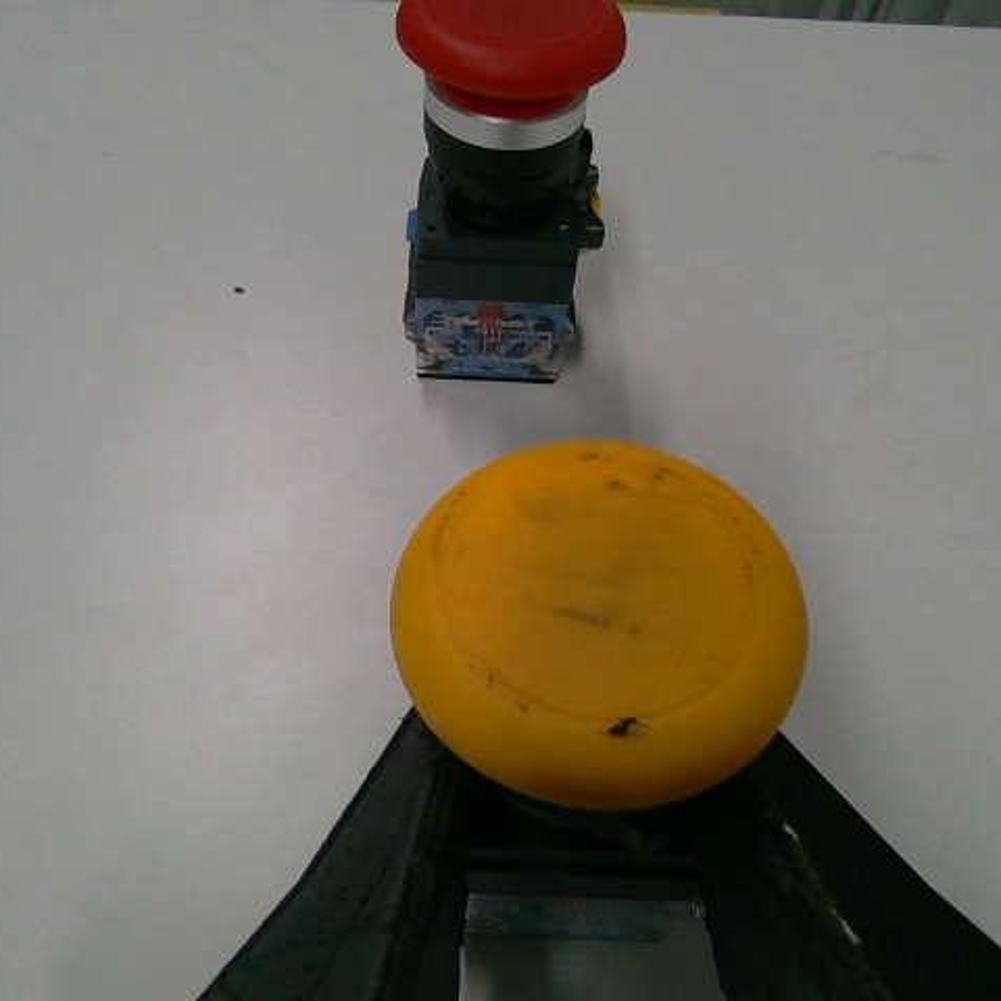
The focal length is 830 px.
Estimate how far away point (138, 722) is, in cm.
13.9
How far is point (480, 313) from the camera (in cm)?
16.8
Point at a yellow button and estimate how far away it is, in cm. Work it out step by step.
Position in the image: (599, 605)
Edges: (393, 625), (806, 625)
Size in pixels = 806 - 393 = 413 px
Actual size ~ 3.7 cm
Depth = focal length * actual size / size in pixels = 830 * 3.7 / 413 = 7.4 cm
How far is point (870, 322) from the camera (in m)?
0.203
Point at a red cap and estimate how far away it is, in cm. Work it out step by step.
Position in the image: (507, 57)
Edges: (411, 59), (620, 59)
Size in pixels = 620 - 411 = 209 px
Actual size ~ 3.3 cm
Depth = focal length * actual size / size in pixels = 830 * 3.3 / 209 = 13.1 cm
